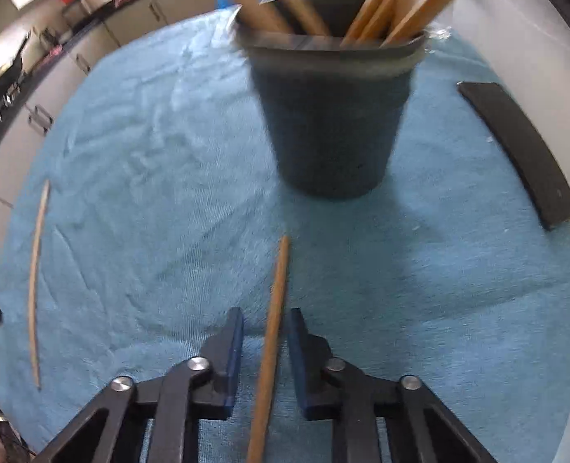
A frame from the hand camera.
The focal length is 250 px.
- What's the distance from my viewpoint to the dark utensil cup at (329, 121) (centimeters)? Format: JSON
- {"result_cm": 9.2}
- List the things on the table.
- dark cup, wooden sticks, flat black object, blue cloth
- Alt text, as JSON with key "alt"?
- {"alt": "A gripper over a thin wooden stick on a blue cloth, near a dark cup of sticks"}
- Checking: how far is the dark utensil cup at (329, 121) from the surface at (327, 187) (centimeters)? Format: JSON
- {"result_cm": 5.1}
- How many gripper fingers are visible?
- two fingers
